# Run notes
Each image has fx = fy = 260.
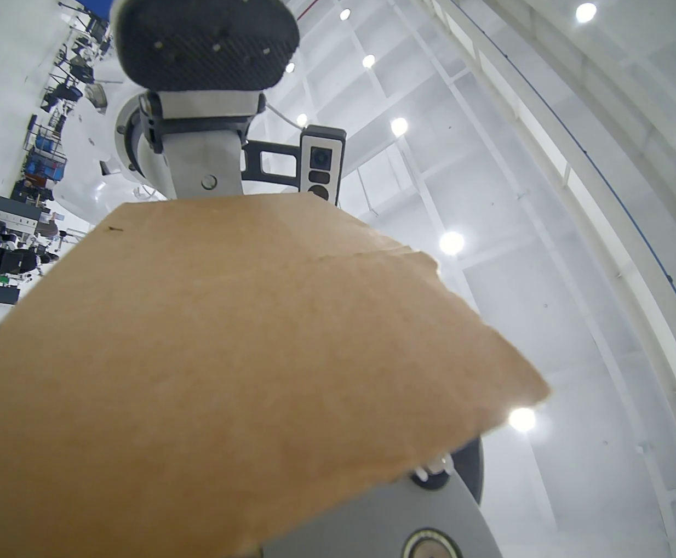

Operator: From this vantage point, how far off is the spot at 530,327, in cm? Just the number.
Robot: 396
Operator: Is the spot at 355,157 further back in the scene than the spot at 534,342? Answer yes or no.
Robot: yes
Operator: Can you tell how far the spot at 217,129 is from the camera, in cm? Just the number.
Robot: 12
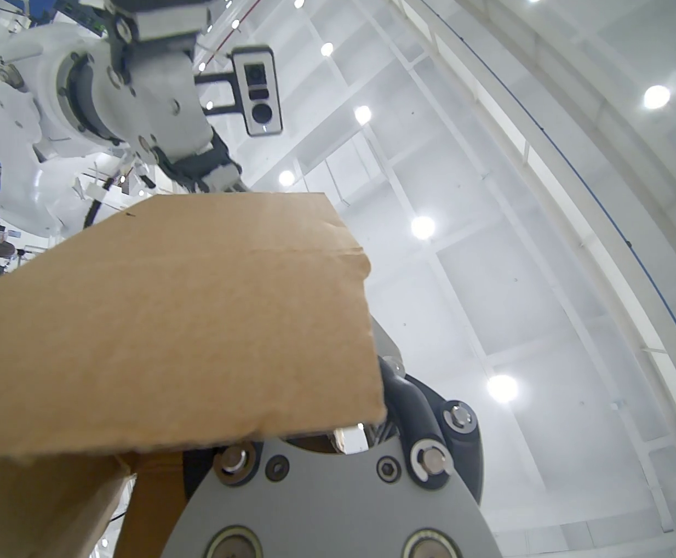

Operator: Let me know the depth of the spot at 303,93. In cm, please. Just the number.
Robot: 579
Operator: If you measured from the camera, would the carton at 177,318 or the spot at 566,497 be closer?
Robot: carton at 177,318
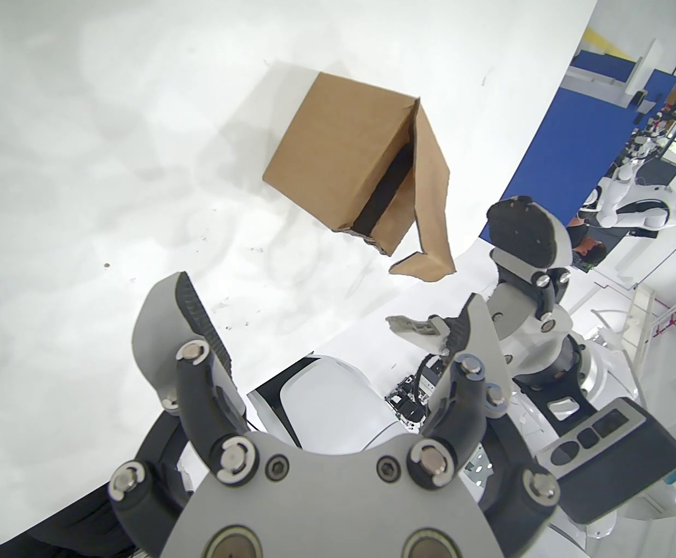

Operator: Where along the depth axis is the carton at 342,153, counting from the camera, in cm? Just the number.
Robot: 16
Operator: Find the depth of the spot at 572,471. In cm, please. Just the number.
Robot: 12
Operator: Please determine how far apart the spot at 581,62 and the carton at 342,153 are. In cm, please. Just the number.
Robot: 310
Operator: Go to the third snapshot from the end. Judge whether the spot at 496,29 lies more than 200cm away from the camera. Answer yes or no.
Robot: yes
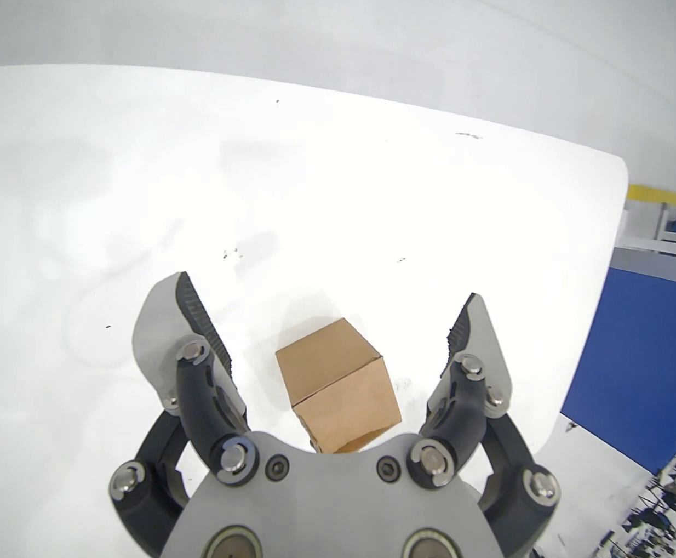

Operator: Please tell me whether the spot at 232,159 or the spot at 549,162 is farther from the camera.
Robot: spot at 549,162
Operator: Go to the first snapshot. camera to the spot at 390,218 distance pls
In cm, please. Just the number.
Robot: 528
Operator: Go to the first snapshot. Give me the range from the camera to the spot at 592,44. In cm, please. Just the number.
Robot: 320
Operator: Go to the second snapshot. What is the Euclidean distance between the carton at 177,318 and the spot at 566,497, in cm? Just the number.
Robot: 594
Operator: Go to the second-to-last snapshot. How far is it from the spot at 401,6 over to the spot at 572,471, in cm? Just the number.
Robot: 31
